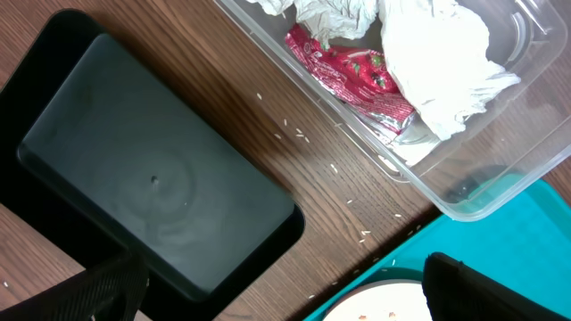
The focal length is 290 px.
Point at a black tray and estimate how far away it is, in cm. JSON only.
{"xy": [92, 239], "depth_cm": 30.0}
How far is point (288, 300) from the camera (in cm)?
31.9
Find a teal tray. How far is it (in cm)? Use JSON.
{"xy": [512, 245], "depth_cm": 29.1}
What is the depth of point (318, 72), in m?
0.23
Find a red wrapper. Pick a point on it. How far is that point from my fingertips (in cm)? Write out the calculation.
Where the fingertips would meet: at (283, 263), depth ≈ 9.5 cm
Red wrapper: at (348, 69), depth ≈ 23.5 cm
Forward = object depth - fingertip depth = 23.5 - 9.5 = 14.0 cm
Right of the fingertips ≈ 5.2 cm
Down from the fingertips ≈ -10.8 cm
Distance = √(forward² + right² + down²) = √(14.0² + 5.2² + (-10.8)²) = 18.4 cm
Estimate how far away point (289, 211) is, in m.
0.29
